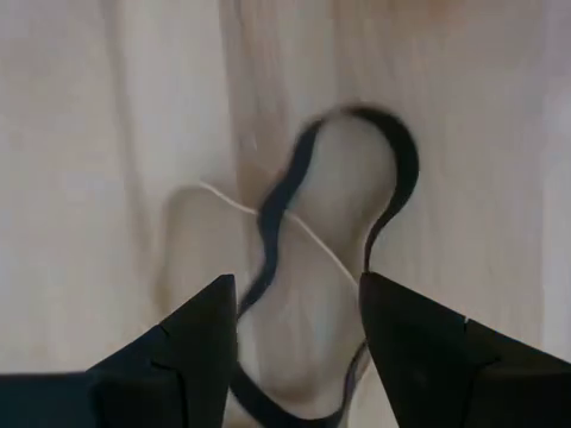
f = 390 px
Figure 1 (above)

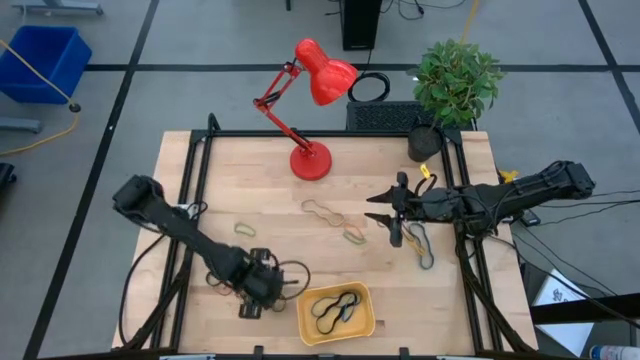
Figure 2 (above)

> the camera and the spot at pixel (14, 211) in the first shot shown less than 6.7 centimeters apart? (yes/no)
no
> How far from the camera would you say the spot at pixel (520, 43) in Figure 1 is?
17.7 centimeters
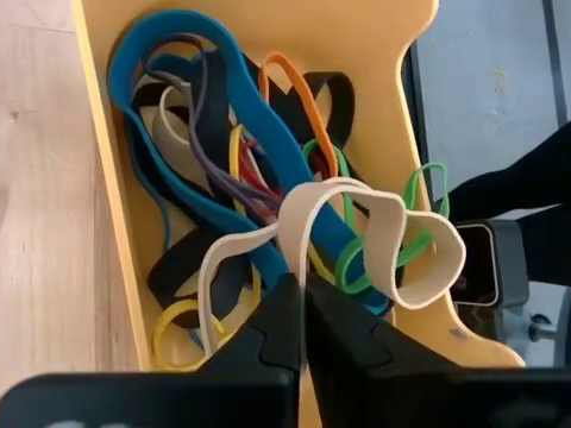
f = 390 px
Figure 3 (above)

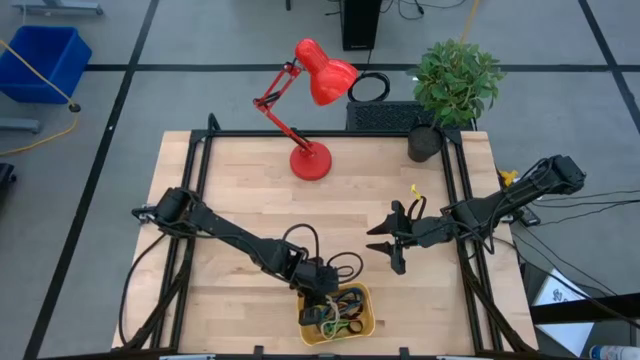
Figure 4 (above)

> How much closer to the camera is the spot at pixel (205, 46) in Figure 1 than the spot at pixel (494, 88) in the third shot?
145.8 centimeters
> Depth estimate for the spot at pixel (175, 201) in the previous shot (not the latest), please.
17.1 centimeters
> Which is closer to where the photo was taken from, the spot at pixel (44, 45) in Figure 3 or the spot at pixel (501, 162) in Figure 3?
the spot at pixel (44, 45) in Figure 3
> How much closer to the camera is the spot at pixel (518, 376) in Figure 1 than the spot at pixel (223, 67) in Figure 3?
10.3 centimeters
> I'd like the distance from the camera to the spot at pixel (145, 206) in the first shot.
16.3 centimeters
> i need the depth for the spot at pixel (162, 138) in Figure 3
15.7 centimeters
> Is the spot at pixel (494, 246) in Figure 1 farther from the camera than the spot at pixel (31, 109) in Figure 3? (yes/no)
yes
